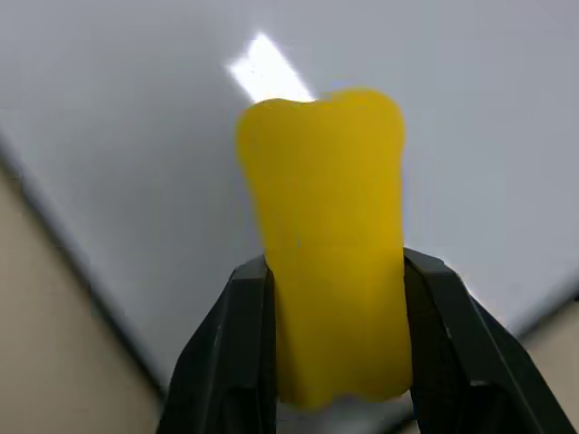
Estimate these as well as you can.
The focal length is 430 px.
Seen from the camera, point [37, 162] lies further off than point [312, 288] by about 4 cm.
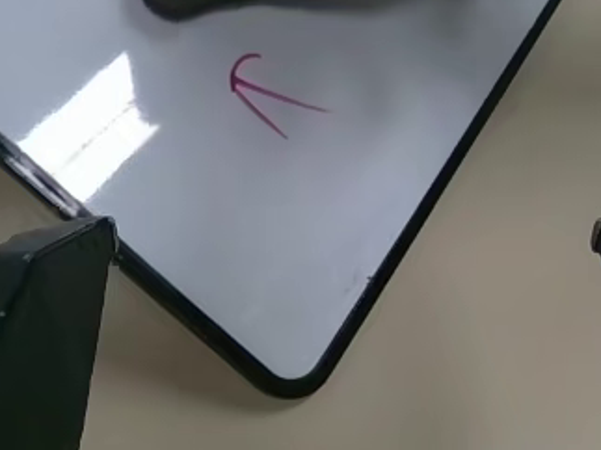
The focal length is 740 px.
Seen from the camera, point [421, 4] lies further off than point [62, 257] by about 16 cm.
